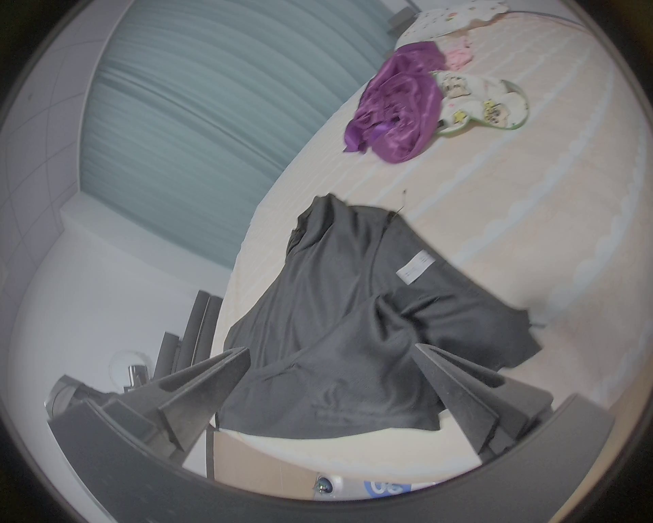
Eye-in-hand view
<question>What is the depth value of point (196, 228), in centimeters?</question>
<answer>188.8</answer>
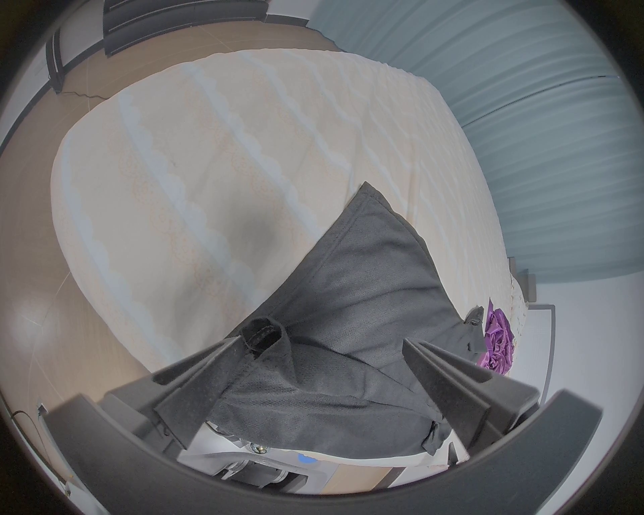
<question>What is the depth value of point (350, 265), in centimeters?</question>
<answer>16.2</answer>
